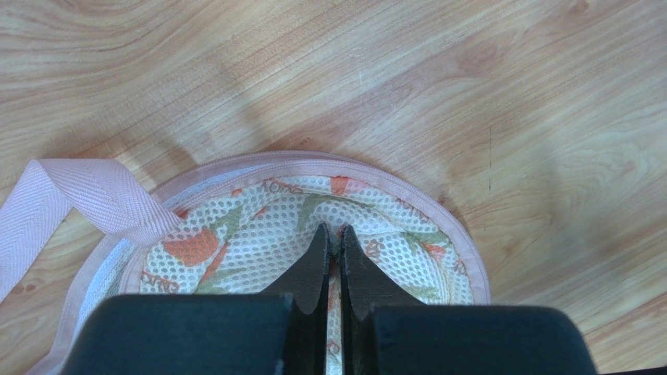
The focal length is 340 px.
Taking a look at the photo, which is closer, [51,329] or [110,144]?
[110,144]

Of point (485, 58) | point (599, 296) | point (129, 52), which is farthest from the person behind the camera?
point (599, 296)

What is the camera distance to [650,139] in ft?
0.576

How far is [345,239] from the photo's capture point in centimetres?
12.4

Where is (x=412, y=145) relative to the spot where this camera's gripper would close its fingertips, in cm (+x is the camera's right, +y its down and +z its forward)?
(3.5, -4.0, 0.8)

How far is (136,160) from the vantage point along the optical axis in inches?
5.54

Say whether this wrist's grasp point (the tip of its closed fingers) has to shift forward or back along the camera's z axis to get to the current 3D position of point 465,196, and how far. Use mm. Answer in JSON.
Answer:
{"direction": "forward", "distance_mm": 21}

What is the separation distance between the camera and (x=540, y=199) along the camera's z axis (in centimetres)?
17.7

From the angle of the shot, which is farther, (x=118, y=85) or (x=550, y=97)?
(x=550, y=97)

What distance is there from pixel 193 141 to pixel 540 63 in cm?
15.8

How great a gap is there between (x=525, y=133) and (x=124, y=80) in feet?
0.584

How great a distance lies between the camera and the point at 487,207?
0.174 m

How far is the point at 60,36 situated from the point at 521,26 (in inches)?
7.26

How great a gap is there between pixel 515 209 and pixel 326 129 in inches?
4.29

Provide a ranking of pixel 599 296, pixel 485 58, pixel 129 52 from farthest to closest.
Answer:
pixel 599 296 > pixel 485 58 > pixel 129 52

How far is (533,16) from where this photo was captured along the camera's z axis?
14.6 cm

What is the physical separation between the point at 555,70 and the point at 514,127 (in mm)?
31

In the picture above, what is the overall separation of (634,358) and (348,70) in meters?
0.277

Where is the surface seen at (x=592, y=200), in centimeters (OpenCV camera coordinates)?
(13.9, 0.5, 18.3)

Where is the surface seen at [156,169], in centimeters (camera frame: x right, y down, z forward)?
(-7.7, -0.9, 14.3)

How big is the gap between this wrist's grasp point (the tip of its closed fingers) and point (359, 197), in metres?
0.019

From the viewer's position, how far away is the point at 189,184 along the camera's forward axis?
14.1 centimetres

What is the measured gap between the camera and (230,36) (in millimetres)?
131

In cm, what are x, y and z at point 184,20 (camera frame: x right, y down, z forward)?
(-5.8, -6.5, 12.7)

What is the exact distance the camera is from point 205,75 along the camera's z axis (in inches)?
5.28

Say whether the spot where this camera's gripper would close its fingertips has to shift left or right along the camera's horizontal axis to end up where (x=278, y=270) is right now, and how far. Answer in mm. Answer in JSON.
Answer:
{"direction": "left", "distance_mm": 27}

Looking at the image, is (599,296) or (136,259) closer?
(136,259)
